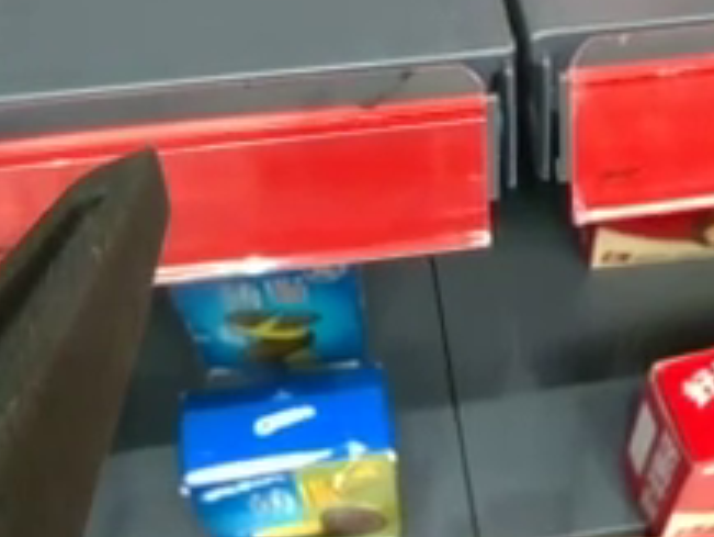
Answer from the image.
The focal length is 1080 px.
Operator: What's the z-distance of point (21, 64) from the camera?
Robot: 25.8 cm
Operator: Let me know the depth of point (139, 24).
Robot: 26.1 cm
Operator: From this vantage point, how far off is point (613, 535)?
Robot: 59.7 cm
